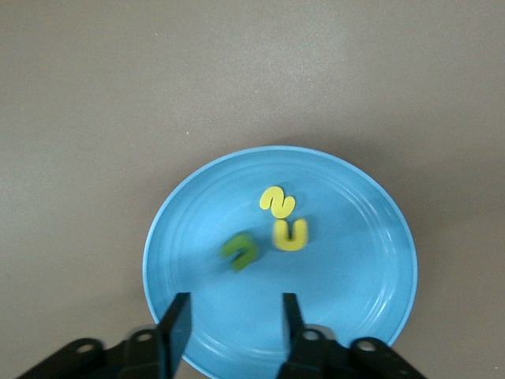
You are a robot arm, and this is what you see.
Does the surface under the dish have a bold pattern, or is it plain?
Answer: It is plain, without any bold pattern.
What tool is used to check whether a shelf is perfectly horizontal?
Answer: A spirit level
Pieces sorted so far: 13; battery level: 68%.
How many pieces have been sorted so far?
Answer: 13 pieces have been sorted so far.
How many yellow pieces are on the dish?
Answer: Two
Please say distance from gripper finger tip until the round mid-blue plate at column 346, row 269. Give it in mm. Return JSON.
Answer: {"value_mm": 106}
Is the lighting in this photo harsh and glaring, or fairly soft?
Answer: The lighting is fairly soft, with only gentle shadows and faint highlights.
